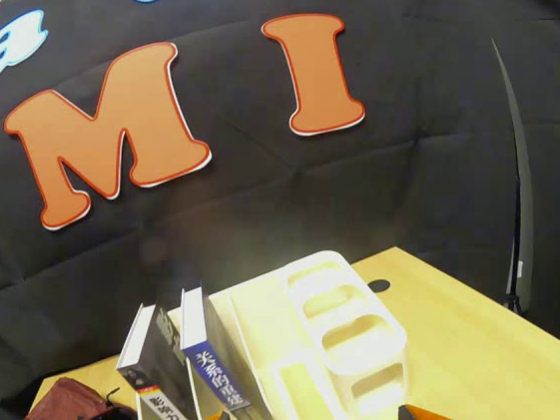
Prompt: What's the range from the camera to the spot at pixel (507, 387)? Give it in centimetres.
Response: That's 29 centimetres.

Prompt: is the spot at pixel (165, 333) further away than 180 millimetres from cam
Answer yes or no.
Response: Yes.

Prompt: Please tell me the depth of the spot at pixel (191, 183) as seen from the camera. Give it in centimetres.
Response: The camera is 58 centimetres from the spot at pixel (191, 183).

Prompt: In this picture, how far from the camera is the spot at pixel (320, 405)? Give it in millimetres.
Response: Somewhere near 383 millimetres.

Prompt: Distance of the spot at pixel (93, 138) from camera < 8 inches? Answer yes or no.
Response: No.

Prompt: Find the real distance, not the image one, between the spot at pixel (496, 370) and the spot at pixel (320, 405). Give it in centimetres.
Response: My estimate is 28 centimetres.

